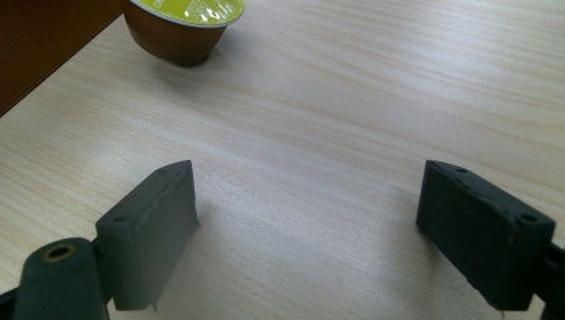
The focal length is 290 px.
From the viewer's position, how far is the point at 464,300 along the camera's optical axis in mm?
91

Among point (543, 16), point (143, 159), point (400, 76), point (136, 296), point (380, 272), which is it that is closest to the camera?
point (136, 296)

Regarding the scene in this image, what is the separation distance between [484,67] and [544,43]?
0.129 feet

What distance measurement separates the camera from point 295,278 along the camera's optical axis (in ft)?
0.310

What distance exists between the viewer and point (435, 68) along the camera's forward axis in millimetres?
138

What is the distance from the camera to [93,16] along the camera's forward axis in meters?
0.145

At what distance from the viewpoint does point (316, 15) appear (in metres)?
0.157

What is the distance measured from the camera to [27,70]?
127 mm

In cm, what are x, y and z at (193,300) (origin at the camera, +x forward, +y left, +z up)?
(9.1, 2.8, -4.5)

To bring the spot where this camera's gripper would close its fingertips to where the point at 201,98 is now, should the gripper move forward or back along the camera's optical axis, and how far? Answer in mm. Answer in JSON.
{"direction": "forward", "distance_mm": 18}

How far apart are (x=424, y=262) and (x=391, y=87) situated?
0.251 ft

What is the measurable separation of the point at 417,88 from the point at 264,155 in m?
0.077

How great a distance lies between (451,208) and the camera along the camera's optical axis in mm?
75

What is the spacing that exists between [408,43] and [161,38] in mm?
117

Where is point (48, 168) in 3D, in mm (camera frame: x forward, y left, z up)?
(114, 92, -4)

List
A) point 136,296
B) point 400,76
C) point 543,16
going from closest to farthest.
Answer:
point 136,296 → point 400,76 → point 543,16

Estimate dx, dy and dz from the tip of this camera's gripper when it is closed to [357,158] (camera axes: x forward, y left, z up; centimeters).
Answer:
(0.3, -2.1, 0.7)

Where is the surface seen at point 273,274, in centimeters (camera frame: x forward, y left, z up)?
(9.5, 0.3, -3.8)

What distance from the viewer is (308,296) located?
92 mm

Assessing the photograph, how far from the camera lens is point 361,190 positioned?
10.9 centimetres

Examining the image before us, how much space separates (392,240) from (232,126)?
7.6cm

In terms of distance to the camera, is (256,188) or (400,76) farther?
(400,76)

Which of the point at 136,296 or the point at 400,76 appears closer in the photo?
the point at 136,296

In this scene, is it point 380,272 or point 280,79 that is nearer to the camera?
point 380,272

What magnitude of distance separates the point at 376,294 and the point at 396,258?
0.014 m

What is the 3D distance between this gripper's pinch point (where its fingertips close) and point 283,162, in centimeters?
1.0

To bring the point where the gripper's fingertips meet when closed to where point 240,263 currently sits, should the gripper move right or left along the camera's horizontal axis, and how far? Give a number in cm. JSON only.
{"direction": "left", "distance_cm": 2.3}
